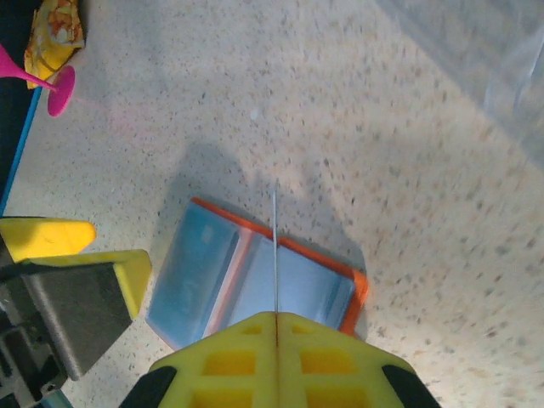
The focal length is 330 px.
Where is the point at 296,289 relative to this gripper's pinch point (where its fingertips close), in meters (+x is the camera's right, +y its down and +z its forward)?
(0.011, 0.009, 0.086)

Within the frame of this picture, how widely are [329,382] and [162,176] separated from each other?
0.850 feet

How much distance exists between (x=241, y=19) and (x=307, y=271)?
0.695 ft

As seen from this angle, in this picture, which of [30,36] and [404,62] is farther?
[30,36]

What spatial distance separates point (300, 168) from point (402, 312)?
0.099 meters

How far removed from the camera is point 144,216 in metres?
0.293

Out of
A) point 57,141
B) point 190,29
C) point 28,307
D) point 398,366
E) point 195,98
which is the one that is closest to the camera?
point 398,366

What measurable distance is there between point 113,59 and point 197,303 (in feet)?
1.073

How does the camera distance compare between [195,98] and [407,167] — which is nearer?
[407,167]

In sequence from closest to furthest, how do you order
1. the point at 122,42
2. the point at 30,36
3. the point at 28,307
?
1. the point at 28,307
2. the point at 122,42
3. the point at 30,36

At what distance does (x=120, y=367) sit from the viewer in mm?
271

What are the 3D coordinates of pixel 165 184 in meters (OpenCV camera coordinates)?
(-0.092, -0.019, 0.283)

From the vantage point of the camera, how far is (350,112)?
0.193 m

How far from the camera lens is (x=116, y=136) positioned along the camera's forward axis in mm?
349

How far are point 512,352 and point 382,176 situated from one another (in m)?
0.094

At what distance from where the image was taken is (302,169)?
205mm

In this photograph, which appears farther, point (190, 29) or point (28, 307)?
point (190, 29)

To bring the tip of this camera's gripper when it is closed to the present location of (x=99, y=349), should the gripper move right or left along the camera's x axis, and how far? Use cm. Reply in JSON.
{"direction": "left", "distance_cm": 8.8}

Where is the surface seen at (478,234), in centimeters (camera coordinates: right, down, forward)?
(9.0, 1.2, 14.5)

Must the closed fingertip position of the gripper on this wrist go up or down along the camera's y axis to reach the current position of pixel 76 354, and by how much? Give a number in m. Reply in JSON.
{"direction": "down", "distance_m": 0.035}

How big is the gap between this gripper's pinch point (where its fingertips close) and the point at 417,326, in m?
0.090

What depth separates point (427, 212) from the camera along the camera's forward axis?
159 mm

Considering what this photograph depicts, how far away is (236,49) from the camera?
26.4 centimetres

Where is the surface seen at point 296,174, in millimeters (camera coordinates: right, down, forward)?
(14, -20, 207)

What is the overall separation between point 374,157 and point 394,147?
12mm

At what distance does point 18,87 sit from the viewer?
54.5 centimetres

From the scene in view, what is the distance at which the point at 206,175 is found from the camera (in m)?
0.255
